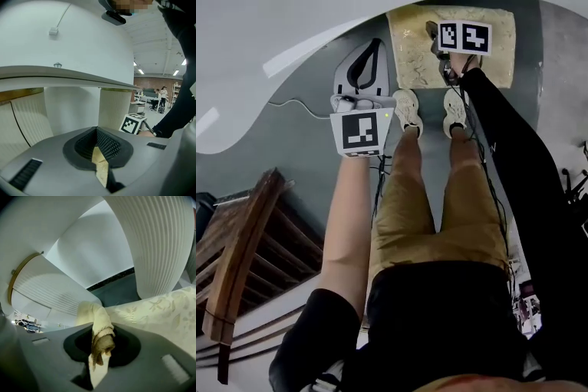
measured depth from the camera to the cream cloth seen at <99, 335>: 7 centimeters
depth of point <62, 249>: 41 centimeters
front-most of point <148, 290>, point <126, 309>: point <126, 309>
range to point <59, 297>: 29 centimeters
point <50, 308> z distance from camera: 25 centimeters
